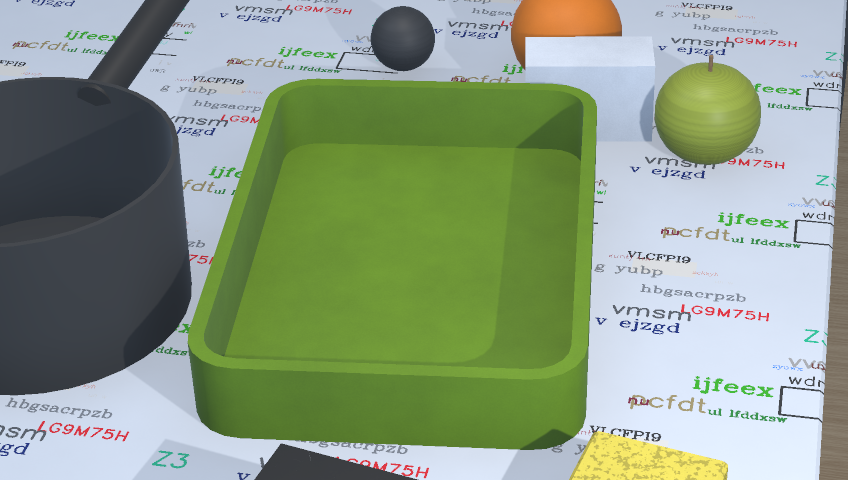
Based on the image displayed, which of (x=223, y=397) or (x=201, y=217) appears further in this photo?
(x=201, y=217)

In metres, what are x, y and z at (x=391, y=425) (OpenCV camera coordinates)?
(-0.016, 0.092, 0.908)

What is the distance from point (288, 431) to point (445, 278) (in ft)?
0.503

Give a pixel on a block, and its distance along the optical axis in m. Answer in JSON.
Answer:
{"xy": [601, 77], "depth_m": 1.119}

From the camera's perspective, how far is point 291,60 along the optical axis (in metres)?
1.243

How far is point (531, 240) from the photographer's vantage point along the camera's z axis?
105.3 cm

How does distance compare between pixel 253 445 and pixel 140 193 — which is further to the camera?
pixel 140 193

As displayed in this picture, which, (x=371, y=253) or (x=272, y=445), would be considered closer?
(x=272, y=445)

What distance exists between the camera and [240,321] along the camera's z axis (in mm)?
998

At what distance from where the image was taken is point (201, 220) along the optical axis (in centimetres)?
108.6

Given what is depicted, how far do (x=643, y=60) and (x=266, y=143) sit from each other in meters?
0.236

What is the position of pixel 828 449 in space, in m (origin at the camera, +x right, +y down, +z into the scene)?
(0.460, 0.238, 2.092)

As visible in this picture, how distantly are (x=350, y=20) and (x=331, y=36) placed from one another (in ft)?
0.085

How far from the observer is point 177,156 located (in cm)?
96.8

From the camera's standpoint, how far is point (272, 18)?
1294 millimetres

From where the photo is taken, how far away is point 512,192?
3.591 feet

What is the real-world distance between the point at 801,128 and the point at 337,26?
0.334 meters

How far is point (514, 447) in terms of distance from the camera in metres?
0.908
